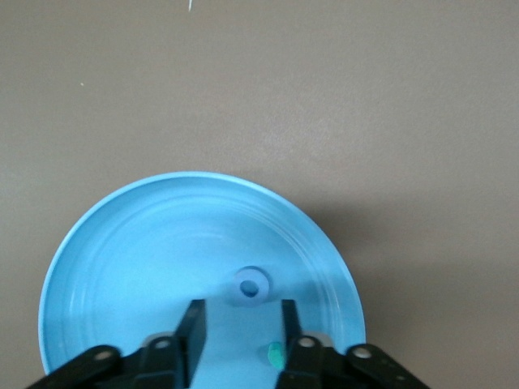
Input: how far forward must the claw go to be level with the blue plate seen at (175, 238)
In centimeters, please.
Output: 4.1 centimeters
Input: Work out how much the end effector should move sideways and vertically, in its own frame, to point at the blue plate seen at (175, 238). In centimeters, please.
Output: 4.6 centimeters to the left / 3.2 centimeters up
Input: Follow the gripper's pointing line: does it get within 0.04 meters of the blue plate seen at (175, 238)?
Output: nope
